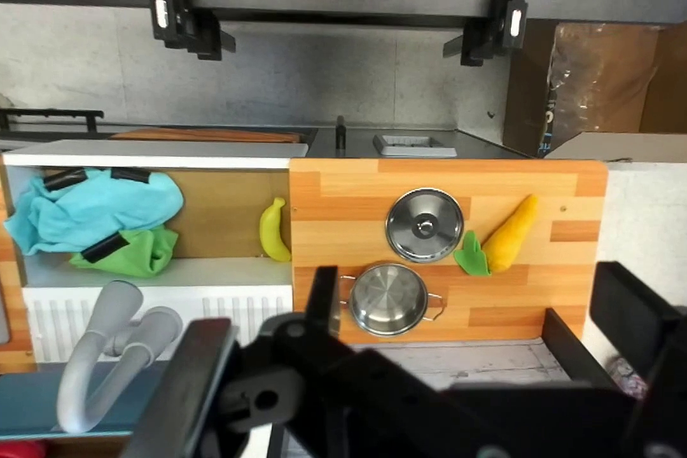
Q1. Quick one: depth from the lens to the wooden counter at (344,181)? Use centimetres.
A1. 56.2

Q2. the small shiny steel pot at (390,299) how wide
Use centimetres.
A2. 10.1

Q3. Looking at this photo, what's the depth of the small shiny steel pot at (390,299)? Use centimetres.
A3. 60.7

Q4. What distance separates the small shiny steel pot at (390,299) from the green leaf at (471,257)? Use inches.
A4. 4.7

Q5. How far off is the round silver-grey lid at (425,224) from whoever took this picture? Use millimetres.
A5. 583

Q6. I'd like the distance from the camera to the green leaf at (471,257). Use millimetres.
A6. 591

